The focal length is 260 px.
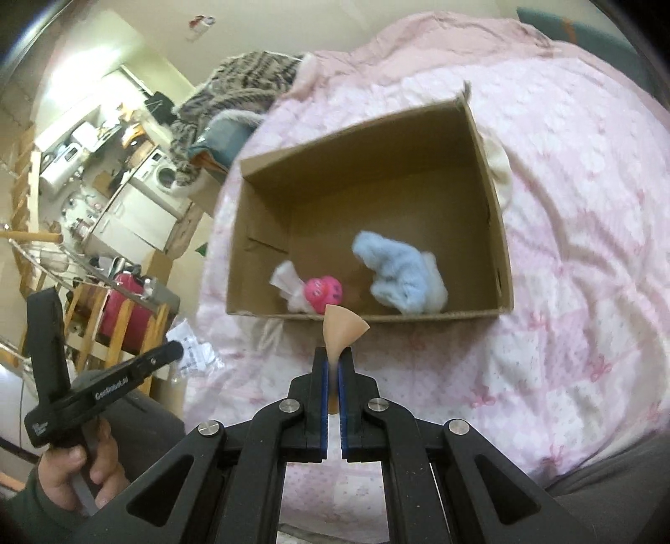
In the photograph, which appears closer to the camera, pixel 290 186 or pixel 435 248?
pixel 435 248

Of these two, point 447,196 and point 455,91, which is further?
point 455,91

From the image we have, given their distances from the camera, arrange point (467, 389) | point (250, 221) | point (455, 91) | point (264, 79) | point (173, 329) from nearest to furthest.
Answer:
point (467, 389)
point (173, 329)
point (250, 221)
point (455, 91)
point (264, 79)

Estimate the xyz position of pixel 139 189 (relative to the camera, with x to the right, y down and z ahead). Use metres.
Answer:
(-2.097, -1.089, 2.047)

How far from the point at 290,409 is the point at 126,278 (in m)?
2.157

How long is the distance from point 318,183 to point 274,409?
305 millimetres

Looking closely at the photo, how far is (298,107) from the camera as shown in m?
0.709

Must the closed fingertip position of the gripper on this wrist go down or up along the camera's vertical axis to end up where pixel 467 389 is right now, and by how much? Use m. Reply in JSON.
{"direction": "down", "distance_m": 0.052}

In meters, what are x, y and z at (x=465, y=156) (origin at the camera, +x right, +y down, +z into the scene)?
(0.147, -0.149, 0.230)

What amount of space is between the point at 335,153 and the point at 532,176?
0.886 ft

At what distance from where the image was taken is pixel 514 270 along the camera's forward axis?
22.5 cm

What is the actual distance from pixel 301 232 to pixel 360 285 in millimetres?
133

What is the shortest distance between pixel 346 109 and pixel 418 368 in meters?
0.716

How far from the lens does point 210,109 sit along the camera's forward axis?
22.42 inches

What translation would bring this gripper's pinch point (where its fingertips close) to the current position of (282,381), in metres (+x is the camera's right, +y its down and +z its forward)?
(-0.063, 0.076, 0.169)

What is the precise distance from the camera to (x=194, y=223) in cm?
219.6

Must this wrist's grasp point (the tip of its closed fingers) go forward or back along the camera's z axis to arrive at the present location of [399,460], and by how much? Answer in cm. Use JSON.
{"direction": "back", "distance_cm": 7.6}

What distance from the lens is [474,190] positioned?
0.796ft

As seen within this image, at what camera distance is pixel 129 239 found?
1905 mm

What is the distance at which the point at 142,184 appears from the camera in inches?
80.03

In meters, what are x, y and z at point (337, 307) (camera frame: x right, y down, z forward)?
(0.002, 0.009, 0.129)

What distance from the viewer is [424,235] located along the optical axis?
0.271 m

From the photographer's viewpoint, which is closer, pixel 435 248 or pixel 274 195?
pixel 435 248

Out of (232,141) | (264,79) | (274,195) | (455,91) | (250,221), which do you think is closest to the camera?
(250,221)

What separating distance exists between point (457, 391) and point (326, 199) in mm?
296

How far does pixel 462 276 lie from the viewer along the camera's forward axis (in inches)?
9.47

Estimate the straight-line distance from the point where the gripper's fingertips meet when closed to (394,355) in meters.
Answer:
0.137
